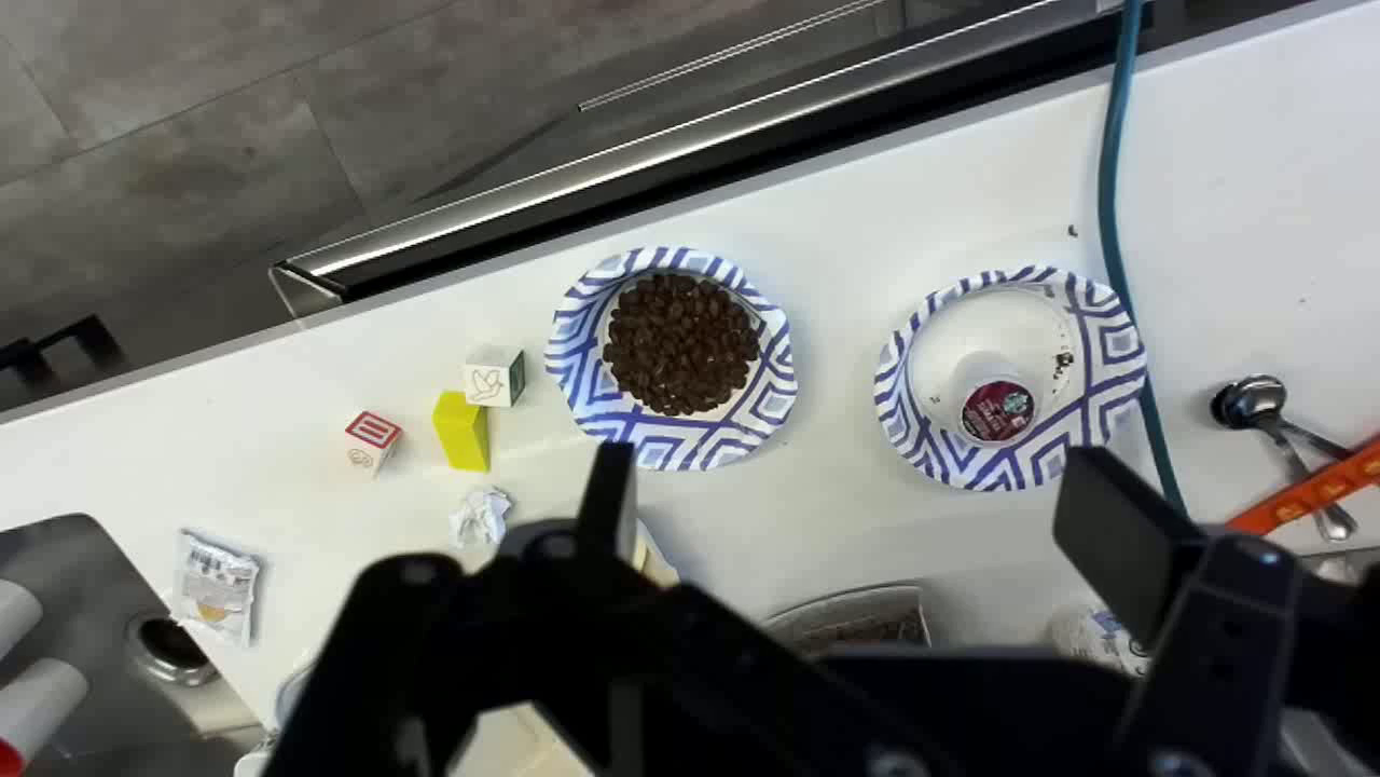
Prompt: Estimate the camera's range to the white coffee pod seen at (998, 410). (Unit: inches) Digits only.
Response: 17.7

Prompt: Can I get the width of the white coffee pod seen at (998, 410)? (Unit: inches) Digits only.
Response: 1.9

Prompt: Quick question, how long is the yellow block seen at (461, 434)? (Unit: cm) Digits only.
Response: 5.4

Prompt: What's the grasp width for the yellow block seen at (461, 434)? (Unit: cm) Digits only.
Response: 3.4

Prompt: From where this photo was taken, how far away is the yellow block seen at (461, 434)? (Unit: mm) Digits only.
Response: 507

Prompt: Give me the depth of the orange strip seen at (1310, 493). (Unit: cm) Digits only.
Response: 47.5

